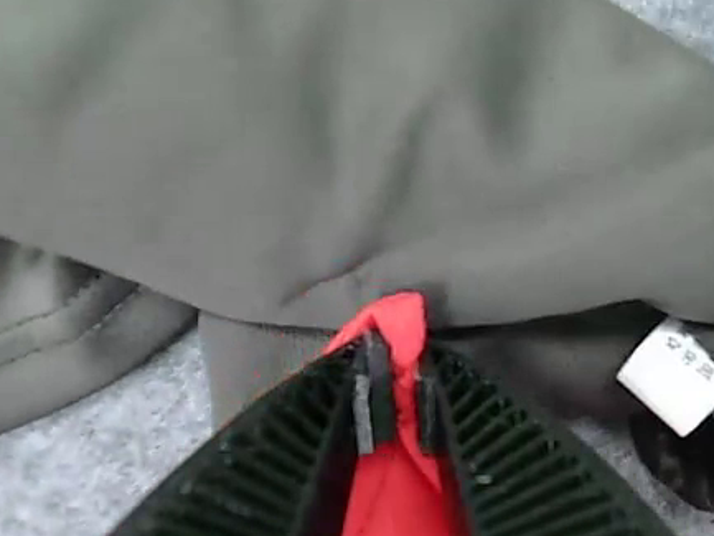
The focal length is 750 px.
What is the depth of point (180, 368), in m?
0.15
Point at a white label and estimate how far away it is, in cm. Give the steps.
Pixel: (675, 375)
Opposite edges: (648, 406), (704, 350)
Size in the image = √((704 - 648)² + (406 - 350)²) = 79 px
Real size ≈ 1.4 cm
Depth = focal length × real size / size in the image = 750 × 1.4 / 79 = 13.3 cm
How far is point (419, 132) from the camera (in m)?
0.14
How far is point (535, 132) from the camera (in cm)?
13.8
